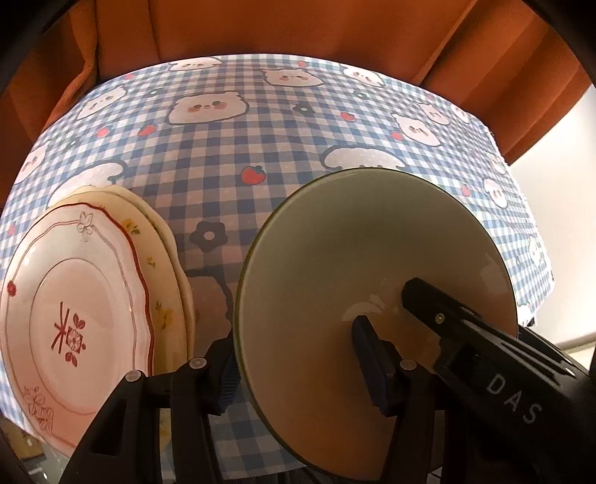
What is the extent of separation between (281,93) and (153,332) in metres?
0.325

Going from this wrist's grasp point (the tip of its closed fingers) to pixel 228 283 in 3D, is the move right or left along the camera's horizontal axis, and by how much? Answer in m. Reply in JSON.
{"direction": "left", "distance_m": 0.052}

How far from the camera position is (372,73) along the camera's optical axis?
0.363 metres

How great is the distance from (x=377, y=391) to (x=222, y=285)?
12.5 cm

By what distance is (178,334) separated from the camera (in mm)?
103

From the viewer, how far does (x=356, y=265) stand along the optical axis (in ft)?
0.414

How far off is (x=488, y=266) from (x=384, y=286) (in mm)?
64

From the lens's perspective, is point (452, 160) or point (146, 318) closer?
point (146, 318)

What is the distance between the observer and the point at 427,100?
0.402m

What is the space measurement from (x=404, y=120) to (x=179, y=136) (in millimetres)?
356

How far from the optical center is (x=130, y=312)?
9.3cm

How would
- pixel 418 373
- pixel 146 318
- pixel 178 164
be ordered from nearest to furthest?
pixel 418 373 < pixel 146 318 < pixel 178 164

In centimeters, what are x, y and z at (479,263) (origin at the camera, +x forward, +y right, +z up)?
(9.5, 9.6, -0.1)

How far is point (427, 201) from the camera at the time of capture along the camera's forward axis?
10.2cm

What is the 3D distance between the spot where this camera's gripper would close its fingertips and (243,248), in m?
0.075

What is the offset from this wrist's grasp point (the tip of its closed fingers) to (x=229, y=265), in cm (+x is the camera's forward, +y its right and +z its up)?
(3.4, -5.3, 3.1)

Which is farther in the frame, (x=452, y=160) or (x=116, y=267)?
(x=452, y=160)

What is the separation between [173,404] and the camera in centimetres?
5.3

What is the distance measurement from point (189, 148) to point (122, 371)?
206 mm

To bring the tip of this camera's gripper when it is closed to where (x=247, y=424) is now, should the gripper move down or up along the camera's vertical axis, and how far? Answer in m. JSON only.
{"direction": "down", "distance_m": 0.080}

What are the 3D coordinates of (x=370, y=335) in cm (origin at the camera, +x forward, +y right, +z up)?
(9.8, 3.2, -3.4)

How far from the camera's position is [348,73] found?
1.137 ft

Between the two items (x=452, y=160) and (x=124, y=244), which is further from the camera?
(x=452, y=160)

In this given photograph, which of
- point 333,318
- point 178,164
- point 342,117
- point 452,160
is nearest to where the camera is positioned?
point 333,318

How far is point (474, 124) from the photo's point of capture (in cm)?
45.7

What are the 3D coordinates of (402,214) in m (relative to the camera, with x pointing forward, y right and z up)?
(0.111, 0.054, 0.024)

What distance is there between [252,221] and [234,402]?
13.9 centimetres
